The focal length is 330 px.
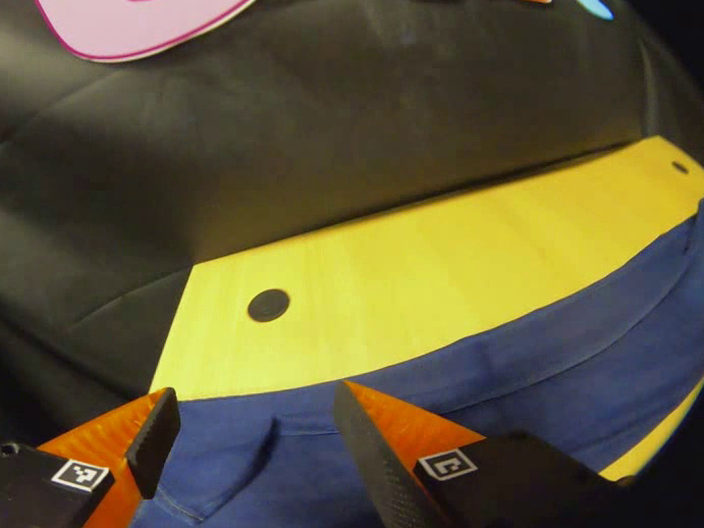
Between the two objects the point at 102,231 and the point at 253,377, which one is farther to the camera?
the point at 102,231

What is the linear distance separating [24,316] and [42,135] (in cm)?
42.3

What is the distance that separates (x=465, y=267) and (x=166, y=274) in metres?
0.432

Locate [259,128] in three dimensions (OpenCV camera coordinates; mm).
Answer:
(-99, -179, 338)

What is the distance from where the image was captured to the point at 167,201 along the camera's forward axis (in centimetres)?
37.5

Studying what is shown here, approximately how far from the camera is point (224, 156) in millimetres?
352

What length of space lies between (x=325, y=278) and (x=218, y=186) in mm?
192

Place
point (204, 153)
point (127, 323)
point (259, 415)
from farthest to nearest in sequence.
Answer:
1. point (127, 323)
2. point (204, 153)
3. point (259, 415)

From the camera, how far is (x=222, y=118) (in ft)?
1.041

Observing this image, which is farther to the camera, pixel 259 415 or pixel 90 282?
pixel 90 282

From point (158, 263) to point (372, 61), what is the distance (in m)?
0.446

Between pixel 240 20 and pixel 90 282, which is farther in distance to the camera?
pixel 90 282

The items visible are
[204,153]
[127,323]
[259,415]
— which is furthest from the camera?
[127,323]

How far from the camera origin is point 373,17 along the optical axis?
0.872 ft

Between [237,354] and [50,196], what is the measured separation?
0.377 m

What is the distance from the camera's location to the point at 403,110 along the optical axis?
359 millimetres

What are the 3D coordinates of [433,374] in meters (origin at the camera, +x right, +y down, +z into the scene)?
(0.068, 0.094, 0.236)

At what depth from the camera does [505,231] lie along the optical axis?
36.8cm

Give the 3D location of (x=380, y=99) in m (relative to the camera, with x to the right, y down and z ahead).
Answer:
(0.047, -0.216, 0.343)

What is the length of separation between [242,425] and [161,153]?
35.3cm

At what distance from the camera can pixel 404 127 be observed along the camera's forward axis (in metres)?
0.377

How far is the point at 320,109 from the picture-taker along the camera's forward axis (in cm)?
33.8

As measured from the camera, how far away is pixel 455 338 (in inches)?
10.56
